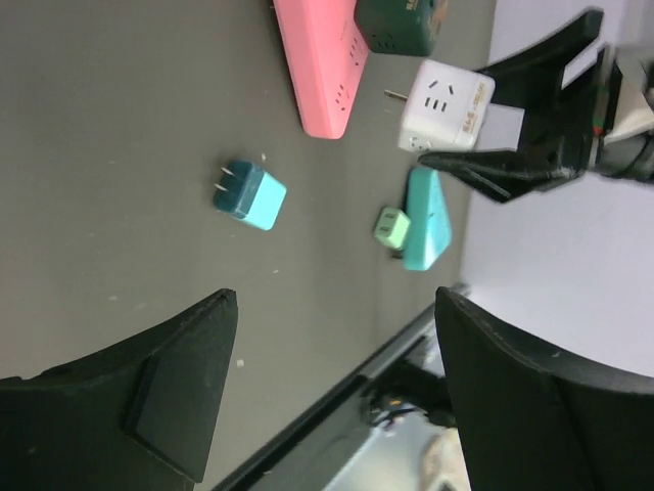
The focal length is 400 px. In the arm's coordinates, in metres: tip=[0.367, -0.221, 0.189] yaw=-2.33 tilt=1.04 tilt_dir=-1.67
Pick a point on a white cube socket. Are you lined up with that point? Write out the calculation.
White cube socket: pixel (448, 101)
Where the gripper would land if it went straight down: (117, 227)
Error right in the image ≈ 0.189 m
Error up in the image ≈ 0.074 m
Image right, in the arm's axes = (cos(yaw), sin(yaw)) = (cos(-2.33), sin(-2.33)) = (-0.688, -0.725)
Image up, in the arm's axes = (-sin(yaw), cos(yaw)) = (0.725, -0.688)
Move = error right · image right + error up · image up = 0.189 · (-0.688, -0.725) + 0.074 · (0.725, -0.688) = (-0.076, -0.188) m
Target = tip + move = (0.367, -0.221) + (-0.076, -0.188) = (0.291, -0.409) m
Length of the move = √((-0.076)² + (-0.188)²) = 0.203 m
Lined up (within 0.02 m)? 0.203 ≥ 0.02, so no
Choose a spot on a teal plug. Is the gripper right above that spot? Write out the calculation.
Teal plug: pixel (250, 194)
Where the gripper would land if it went straight down: (117, 227)
Error right in the image ≈ 0.087 m
Error up in the image ≈ 0.010 m
Image right, in the arm's axes = (cos(yaw), sin(yaw)) = (cos(-2.33), sin(-2.33)) = (-0.688, -0.725)
Image up, in the arm's axes = (-sin(yaw), cos(yaw)) = (0.725, -0.688)
Move = error right · image right + error up · image up = 0.087 · (-0.688, -0.725) + 0.010 · (0.725, -0.688) = (-0.053, -0.070) m
Target = tip + move = (0.367, -0.221) + (-0.053, -0.070) = (0.314, -0.291) m
Length of the move = √((-0.053)² + (-0.070)²) = 0.088 m
Lined up (within 0.02 m)? 0.088 ≥ 0.02, so no
